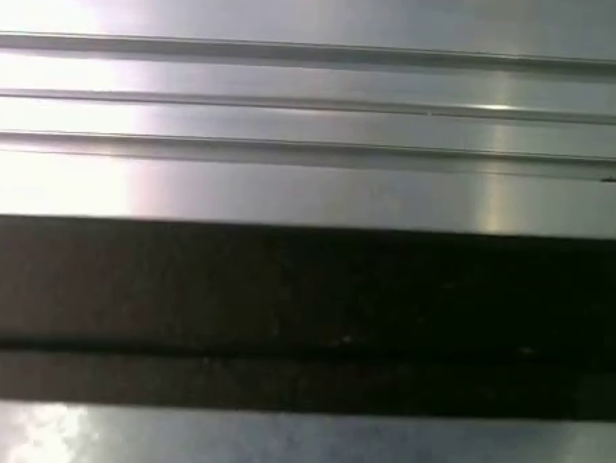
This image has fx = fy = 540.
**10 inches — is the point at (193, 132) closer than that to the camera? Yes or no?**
yes

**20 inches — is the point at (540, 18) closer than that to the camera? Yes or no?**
yes

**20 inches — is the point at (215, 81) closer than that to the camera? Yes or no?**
yes

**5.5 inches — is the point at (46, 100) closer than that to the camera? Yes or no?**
no

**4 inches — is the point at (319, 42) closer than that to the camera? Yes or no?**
no

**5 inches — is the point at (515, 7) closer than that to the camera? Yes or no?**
no

